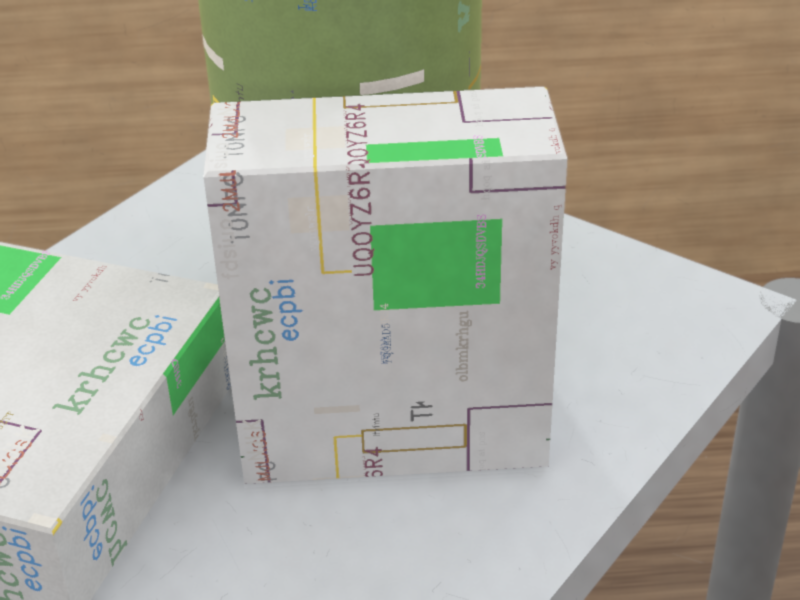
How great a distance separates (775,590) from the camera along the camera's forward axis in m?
0.612

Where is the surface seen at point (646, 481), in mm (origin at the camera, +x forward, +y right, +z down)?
(308, 56, 41)

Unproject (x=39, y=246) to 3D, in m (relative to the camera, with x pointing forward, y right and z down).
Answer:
(0.906, -0.241, -0.036)

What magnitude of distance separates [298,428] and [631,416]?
8.2cm

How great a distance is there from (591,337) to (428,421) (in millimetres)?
67

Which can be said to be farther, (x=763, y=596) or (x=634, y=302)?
(x=763, y=596)

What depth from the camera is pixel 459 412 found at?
300mm

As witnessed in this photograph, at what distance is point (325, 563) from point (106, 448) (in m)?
0.053

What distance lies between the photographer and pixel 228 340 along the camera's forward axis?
0.931 ft

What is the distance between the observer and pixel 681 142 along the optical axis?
89.1cm

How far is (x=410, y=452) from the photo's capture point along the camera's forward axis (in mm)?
306

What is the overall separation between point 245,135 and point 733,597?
0.238 m

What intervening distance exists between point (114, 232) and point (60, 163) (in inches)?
19.63

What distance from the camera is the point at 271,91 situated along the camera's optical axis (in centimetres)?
29.9

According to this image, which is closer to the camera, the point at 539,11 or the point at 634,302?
the point at 634,302

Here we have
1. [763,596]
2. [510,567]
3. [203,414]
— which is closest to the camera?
[510,567]

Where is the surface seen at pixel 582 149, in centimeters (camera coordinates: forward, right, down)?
(88.9, 12.0, -9.9)

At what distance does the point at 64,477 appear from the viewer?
274mm

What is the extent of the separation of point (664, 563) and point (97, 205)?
45.4 centimetres

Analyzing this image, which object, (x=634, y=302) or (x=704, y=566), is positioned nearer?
(x=634, y=302)

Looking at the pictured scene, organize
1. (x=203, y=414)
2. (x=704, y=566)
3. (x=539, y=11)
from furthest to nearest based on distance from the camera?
(x=539, y=11)
(x=704, y=566)
(x=203, y=414)

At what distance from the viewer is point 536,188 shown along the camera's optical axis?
26.5cm

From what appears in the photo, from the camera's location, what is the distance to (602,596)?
2.007 feet
